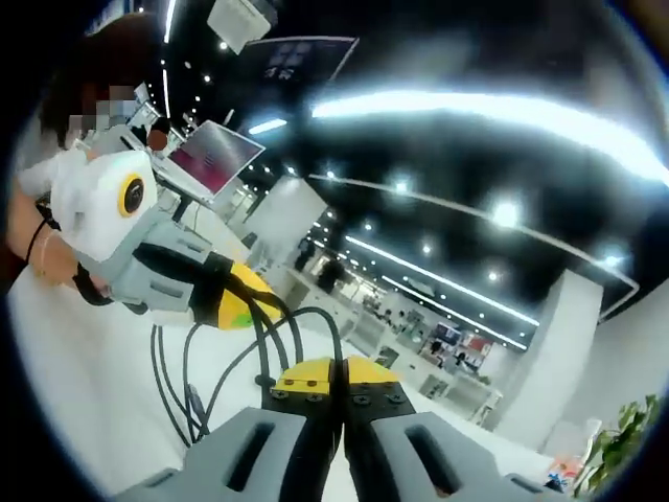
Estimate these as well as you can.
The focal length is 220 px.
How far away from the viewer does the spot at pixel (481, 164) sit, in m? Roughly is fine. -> 2.04 metres
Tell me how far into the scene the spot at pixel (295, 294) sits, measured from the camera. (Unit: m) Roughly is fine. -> 3.50 metres
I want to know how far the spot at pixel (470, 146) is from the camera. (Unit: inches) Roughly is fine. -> 77 inches
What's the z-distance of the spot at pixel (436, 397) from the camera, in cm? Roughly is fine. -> 162 centimetres
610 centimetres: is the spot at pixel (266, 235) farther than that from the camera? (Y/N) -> N
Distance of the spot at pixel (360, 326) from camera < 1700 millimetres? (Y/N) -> N
